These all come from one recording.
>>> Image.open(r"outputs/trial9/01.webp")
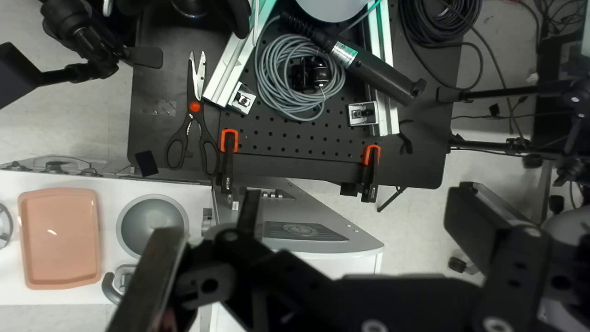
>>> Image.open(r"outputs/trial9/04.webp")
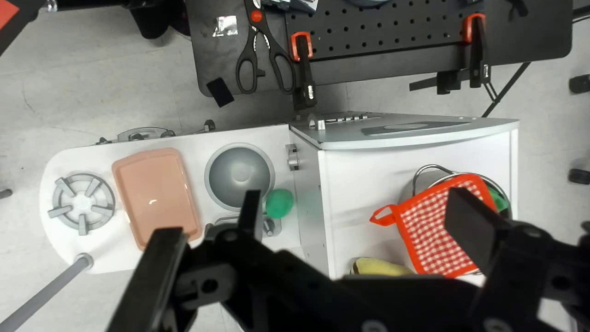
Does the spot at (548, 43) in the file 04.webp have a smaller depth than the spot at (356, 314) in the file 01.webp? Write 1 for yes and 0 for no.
0
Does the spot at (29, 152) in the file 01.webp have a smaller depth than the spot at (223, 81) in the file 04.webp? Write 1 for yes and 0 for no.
0
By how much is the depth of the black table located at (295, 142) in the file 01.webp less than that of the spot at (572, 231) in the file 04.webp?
750 millimeters
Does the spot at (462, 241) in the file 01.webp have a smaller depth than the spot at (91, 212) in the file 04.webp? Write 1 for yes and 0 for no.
1
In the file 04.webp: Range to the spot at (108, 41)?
approximately 1150 millimeters
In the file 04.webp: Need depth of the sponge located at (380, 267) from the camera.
approximately 409 millimeters
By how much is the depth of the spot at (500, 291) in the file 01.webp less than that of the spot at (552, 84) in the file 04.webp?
1153 millimeters
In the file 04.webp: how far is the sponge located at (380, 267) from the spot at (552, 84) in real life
approximately 1248 millimeters
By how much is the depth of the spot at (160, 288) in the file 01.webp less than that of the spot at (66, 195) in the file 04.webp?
676 millimeters
